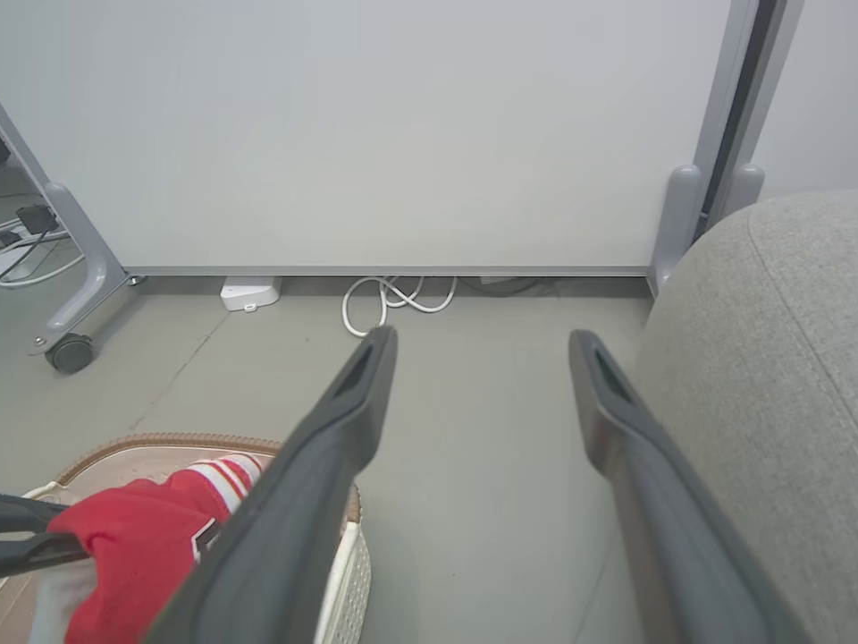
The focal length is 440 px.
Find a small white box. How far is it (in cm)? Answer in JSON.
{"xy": [249, 293], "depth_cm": 77.4}
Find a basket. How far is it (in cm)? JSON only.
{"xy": [146, 454], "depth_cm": 40.4}
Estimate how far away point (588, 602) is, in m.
0.413
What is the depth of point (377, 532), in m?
0.478
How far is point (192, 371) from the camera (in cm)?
67.7
